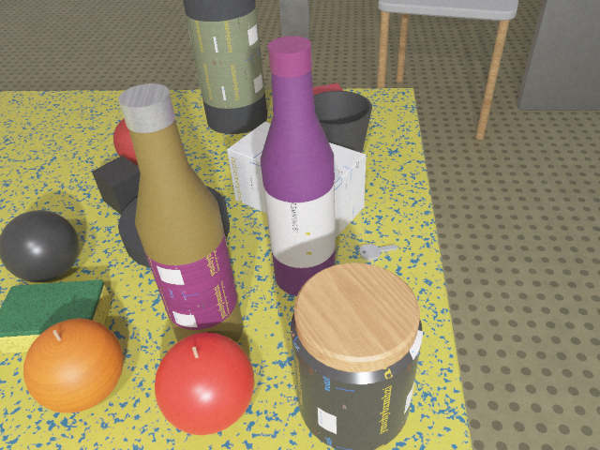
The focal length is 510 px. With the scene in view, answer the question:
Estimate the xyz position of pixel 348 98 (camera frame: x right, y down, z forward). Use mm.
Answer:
(59, -154, 618)

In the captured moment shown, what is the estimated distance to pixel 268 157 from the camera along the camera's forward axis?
0.392 m

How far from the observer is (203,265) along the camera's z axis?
36.6cm

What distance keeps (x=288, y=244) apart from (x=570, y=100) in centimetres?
191.5

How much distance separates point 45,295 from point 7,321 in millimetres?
36

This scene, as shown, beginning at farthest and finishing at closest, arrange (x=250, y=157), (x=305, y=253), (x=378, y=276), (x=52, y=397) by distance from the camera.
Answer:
(x=250, y=157) > (x=305, y=253) > (x=52, y=397) > (x=378, y=276)

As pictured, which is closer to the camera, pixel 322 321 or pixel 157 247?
pixel 322 321

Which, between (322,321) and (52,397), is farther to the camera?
(52,397)

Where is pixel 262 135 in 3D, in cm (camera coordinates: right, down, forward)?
(-4.2, -9.9, 56.2)

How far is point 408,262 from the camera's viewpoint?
505 mm

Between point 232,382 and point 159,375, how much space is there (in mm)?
53

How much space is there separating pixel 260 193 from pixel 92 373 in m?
0.259

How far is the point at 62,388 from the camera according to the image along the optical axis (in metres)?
0.363

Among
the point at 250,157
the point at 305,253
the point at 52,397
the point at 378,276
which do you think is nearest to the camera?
the point at 378,276

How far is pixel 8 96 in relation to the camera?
83.1 cm

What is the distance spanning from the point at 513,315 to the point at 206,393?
110.7cm

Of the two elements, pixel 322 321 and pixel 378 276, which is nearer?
pixel 322 321

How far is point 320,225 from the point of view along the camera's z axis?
42.5 centimetres

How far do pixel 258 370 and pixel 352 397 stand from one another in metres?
0.130

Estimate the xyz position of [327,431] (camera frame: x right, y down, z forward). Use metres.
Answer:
(0.019, 0.144, 0.353)

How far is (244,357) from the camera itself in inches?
14.69

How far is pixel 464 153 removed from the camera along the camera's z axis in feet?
5.923

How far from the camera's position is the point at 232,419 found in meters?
0.359
